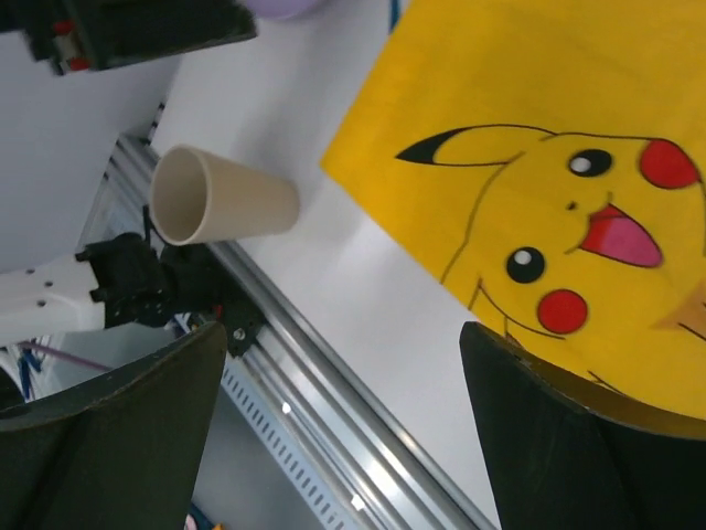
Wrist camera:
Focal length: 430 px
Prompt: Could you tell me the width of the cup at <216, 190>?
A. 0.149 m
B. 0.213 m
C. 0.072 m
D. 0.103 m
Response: C. 0.072 m

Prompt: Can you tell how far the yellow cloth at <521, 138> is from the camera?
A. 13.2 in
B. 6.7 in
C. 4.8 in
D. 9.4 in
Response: A. 13.2 in

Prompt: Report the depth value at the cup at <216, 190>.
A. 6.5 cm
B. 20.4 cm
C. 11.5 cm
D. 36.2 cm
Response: D. 36.2 cm

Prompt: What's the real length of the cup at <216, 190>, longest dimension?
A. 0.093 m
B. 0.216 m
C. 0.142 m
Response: C. 0.142 m

